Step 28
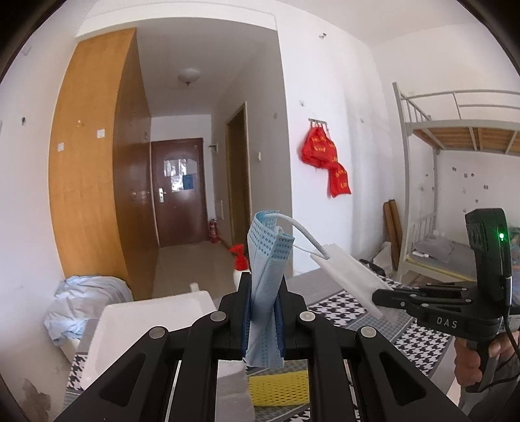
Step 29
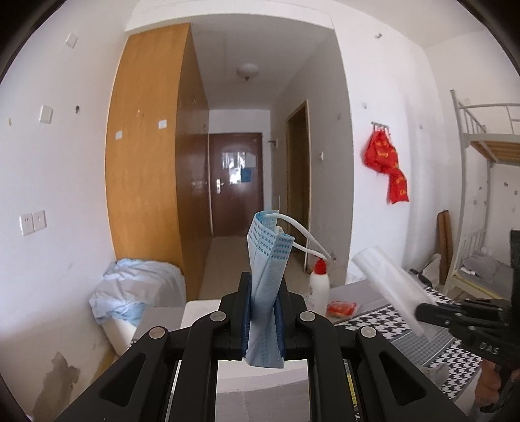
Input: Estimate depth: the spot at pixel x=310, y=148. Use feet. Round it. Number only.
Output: 7
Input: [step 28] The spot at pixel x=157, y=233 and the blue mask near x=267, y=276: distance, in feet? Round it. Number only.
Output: 13
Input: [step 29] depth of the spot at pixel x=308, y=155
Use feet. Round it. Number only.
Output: 7
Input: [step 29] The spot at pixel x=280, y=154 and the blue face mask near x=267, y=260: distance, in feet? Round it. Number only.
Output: 11
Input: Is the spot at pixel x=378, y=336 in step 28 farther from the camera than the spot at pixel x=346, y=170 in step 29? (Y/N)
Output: N
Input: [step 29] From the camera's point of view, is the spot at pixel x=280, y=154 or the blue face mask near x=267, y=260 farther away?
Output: spot at pixel x=280, y=154
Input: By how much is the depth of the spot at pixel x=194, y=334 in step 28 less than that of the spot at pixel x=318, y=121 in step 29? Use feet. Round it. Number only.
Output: 6
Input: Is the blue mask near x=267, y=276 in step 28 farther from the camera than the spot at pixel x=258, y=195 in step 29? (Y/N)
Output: N
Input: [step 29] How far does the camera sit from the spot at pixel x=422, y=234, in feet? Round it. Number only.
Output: 5
